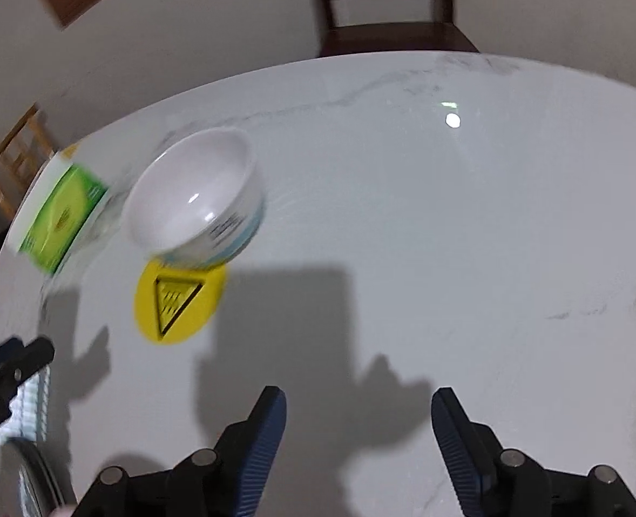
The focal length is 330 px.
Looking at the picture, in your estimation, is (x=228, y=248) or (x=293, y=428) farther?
(x=228, y=248)

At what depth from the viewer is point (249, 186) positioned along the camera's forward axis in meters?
0.211

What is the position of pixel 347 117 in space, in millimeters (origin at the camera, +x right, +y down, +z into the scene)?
(26, -140, 307)

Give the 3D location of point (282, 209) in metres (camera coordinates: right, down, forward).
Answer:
(-0.029, -0.040, 0.267)

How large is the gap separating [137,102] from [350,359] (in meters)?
1.239

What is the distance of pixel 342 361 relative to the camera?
196 millimetres

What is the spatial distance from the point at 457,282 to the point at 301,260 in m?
0.109

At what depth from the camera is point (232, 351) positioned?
0.218 m

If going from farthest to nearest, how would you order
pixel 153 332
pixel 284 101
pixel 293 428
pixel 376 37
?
1. pixel 376 37
2. pixel 284 101
3. pixel 153 332
4. pixel 293 428

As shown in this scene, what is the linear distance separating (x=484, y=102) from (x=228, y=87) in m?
0.322

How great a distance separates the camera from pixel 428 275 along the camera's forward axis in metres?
0.209

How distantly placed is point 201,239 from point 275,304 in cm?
6.8

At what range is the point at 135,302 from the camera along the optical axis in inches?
10.40

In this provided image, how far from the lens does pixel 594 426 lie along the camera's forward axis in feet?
0.432

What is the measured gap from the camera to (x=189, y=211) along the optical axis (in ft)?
0.957

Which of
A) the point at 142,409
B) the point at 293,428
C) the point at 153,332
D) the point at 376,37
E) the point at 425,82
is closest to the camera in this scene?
the point at 293,428

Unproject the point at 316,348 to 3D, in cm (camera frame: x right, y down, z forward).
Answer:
(-0.1, 5.7, 20.4)

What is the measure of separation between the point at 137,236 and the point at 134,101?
1.096 metres

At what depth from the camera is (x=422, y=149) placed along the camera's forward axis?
26.5 centimetres

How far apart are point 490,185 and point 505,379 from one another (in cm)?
15.0

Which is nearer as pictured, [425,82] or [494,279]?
[494,279]

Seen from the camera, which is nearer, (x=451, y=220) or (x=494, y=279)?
(x=494, y=279)

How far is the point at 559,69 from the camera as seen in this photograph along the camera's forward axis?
0.300 m
